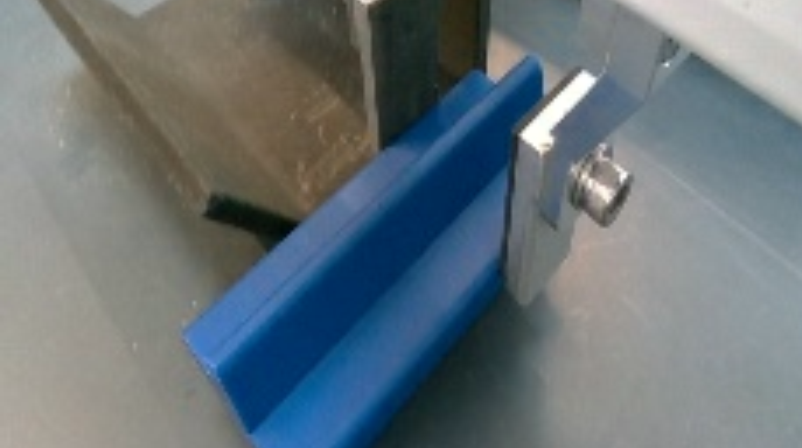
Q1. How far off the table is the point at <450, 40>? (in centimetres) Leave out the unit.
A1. 1.7

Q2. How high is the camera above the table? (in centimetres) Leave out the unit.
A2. 13.2

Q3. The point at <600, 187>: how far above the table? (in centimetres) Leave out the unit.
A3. 5.4

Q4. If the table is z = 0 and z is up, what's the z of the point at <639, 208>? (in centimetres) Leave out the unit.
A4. 0.0

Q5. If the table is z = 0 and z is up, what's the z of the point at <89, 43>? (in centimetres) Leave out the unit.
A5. 3.7

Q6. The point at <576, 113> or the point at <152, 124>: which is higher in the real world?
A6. point at <576, 113>

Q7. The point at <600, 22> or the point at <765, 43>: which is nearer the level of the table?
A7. point at <600, 22>

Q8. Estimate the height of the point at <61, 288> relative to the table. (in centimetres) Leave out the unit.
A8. 0.0

